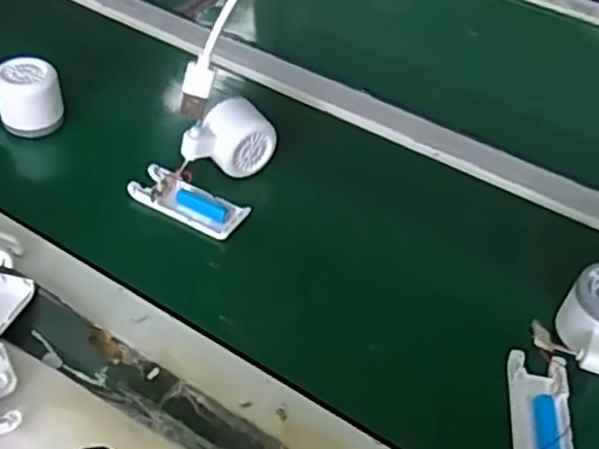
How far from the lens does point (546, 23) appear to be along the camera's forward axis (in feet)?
2.72

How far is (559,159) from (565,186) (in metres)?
0.19

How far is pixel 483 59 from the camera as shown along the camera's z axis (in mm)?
861

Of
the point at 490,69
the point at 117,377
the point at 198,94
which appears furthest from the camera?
the point at 490,69

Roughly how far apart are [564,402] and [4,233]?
444 mm

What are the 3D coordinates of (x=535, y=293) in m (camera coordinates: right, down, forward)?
(0.189, 0.058, 0.589)

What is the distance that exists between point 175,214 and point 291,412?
0.22 m

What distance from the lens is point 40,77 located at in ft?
2.15

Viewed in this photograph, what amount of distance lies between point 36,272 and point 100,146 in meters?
0.23

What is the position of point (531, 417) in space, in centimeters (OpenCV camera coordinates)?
(16.0, 13.4, 49.4)

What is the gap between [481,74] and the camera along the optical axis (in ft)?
2.84

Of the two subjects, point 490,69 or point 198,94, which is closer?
point 198,94

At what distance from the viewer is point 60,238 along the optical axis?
27.86 inches

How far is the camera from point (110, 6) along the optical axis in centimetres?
83.9

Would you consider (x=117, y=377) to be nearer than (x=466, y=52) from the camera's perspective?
Yes

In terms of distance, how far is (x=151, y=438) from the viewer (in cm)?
44.2

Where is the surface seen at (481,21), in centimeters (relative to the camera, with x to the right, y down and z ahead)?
(20.1, -22.5, 85.3)

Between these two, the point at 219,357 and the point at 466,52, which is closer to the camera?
the point at 219,357

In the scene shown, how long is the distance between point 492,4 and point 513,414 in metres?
0.52

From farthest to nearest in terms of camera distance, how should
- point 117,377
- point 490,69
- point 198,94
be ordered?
point 490,69 > point 117,377 > point 198,94

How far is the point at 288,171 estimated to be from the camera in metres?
0.67

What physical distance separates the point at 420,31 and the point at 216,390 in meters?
0.59

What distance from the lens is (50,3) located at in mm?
830
